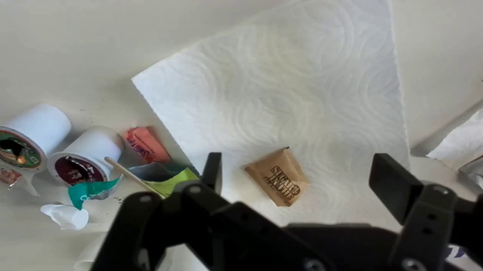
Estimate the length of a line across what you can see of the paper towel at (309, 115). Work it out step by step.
Real size: about 18.9 cm
Opposite edges: (157, 115), (403, 115)
Apparent size = 403 - 157 = 246 px
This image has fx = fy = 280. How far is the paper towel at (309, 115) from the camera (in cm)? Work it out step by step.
Depth = focal length * real size / apparent size = 280 * 18.9 / 246 = 21.5 cm
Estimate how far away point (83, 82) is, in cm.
23.4
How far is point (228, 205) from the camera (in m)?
0.097
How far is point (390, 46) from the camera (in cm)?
18.6
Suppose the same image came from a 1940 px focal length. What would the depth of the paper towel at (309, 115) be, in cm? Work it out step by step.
Depth = focal length * real size / apparent size = 1940 * 18.9 / 246 = 149.0 cm
